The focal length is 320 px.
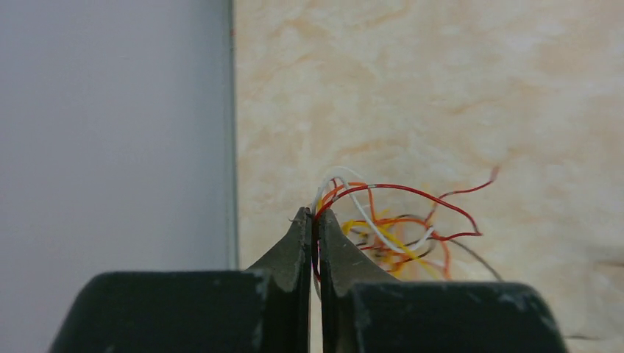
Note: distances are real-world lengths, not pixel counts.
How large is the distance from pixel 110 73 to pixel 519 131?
37.2cm

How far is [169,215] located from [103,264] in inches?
3.13

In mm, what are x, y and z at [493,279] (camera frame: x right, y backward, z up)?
(139, -249, -81)

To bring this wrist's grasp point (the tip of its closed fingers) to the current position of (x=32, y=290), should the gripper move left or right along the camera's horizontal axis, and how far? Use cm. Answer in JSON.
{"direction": "left", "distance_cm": 19.5}

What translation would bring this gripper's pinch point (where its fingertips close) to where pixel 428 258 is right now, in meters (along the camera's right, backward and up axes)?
(0.095, -0.121, -0.051)

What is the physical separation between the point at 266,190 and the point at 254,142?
61 mm

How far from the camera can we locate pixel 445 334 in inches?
1.17

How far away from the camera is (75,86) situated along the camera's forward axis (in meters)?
0.27

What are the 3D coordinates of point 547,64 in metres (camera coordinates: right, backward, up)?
(0.197, -0.268, 0.096)

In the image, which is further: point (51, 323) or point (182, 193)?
point (182, 193)

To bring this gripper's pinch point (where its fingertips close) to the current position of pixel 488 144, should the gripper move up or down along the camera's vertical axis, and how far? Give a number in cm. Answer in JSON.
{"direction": "up", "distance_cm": 4.7}

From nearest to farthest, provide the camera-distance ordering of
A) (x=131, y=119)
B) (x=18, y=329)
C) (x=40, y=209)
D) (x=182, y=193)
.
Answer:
(x=18, y=329) < (x=40, y=209) < (x=131, y=119) < (x=182, y=193)

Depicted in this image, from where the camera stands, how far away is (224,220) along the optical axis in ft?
1.21

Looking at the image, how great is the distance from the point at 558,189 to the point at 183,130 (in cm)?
37.1

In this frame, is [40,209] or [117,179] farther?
[117,179]

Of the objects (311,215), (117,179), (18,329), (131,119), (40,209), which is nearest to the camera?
(311,215)

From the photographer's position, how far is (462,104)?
28.8cm

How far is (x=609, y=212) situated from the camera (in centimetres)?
23.1

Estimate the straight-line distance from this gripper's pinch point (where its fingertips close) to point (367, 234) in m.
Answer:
0.15

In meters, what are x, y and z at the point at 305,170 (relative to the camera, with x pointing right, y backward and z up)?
(-0.012, -0.334, 0.006)

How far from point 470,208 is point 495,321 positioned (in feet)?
0.86

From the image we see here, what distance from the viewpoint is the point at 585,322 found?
22.3 centimetres

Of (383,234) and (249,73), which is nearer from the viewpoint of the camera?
(383,234)

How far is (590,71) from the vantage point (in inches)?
10.03

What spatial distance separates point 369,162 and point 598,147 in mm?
179

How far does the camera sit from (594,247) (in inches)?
9.05

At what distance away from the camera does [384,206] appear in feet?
0.97
